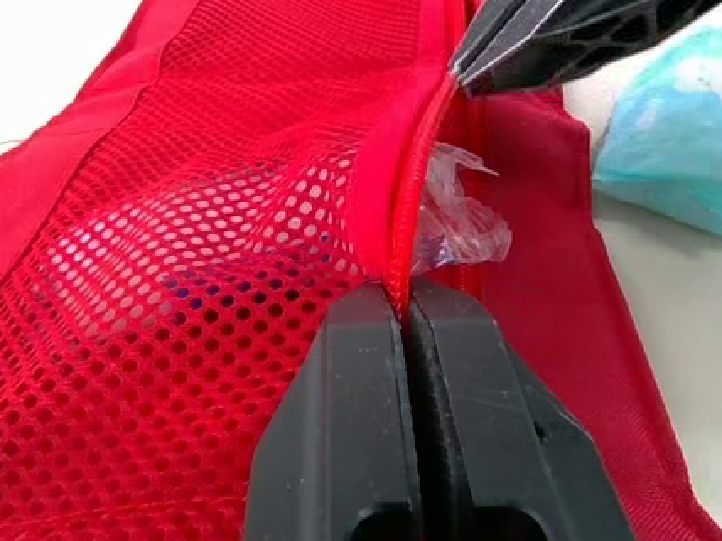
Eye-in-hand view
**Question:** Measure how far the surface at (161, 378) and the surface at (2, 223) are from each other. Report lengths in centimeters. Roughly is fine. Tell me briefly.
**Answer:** They're about 9 cm apart.

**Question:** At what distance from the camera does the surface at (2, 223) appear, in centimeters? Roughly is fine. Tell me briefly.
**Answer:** It's about 17 cm away.

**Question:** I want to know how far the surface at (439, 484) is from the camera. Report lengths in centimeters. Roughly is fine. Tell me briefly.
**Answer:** 6 cm, roughly.

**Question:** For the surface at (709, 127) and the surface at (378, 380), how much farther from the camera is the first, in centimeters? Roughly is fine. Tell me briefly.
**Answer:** The surface at (709, 127) sits 11 cm further back.

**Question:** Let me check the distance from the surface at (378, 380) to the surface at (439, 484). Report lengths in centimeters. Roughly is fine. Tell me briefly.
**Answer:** Looks like 1 cm.

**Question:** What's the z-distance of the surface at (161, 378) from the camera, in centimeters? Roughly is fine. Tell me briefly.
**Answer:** Estimated at 12 cm.

